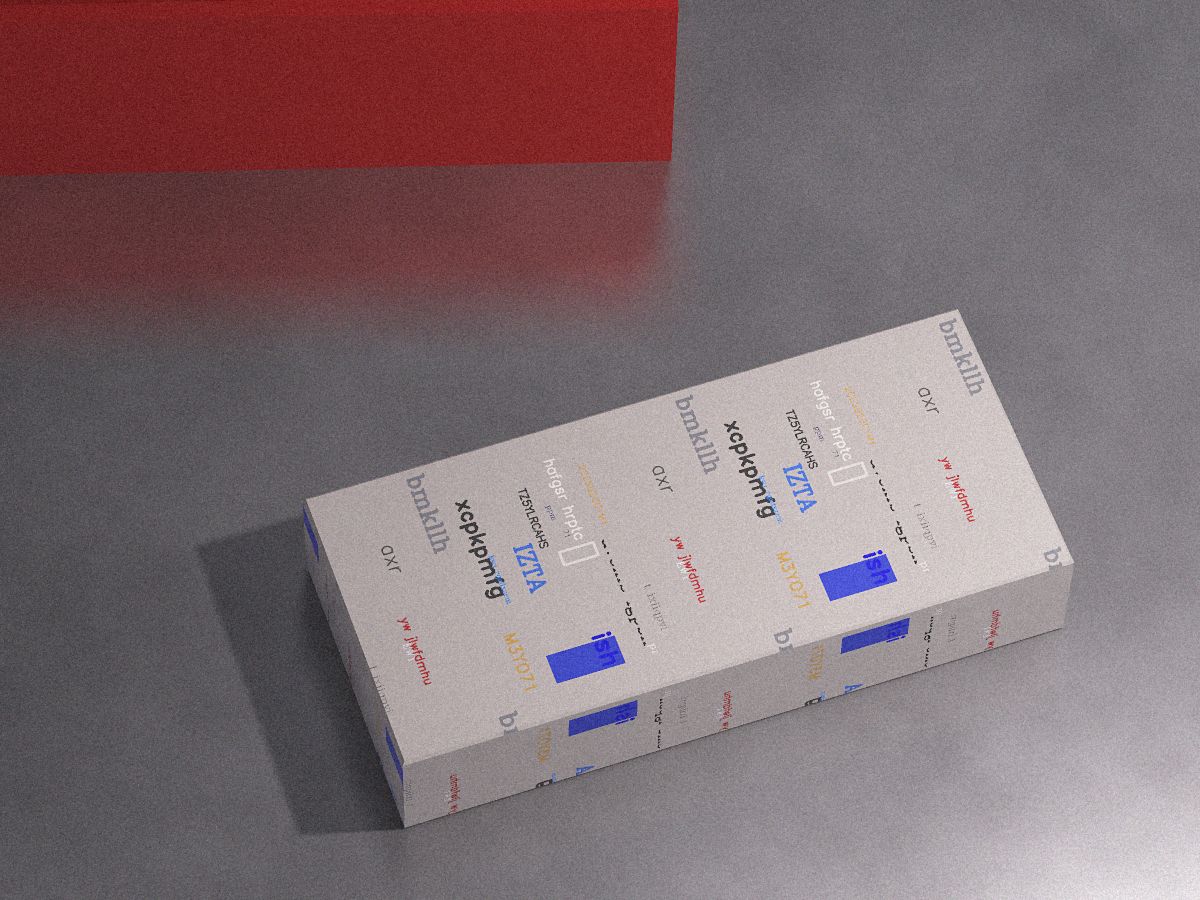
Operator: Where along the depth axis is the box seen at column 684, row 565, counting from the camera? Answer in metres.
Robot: 1.44 meters
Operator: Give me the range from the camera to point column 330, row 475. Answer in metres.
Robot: 1.50 meters
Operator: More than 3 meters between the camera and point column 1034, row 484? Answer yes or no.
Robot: no
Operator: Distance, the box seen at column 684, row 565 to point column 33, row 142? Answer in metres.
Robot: 0.24 meters
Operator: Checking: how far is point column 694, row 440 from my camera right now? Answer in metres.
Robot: 1.46 meters
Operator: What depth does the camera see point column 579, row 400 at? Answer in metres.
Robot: 1.51 meters
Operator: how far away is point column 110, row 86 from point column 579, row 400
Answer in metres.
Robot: 0.16 meters
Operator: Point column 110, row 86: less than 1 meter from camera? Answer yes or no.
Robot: no
